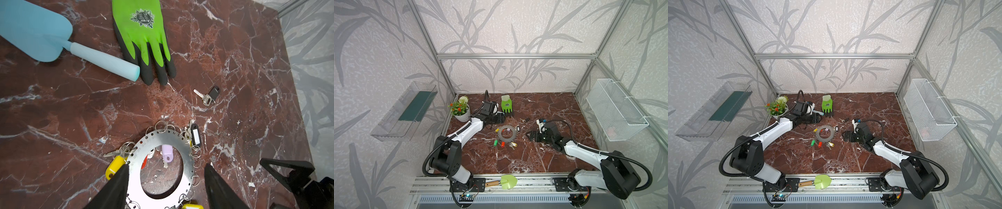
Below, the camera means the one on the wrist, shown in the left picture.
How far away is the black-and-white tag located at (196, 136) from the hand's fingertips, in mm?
176 mm
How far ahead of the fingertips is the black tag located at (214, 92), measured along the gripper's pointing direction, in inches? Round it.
9 in
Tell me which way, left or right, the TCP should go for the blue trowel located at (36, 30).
left
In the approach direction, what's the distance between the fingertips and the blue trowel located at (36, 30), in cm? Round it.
12 cm
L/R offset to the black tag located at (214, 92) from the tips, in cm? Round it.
13 cm to the right
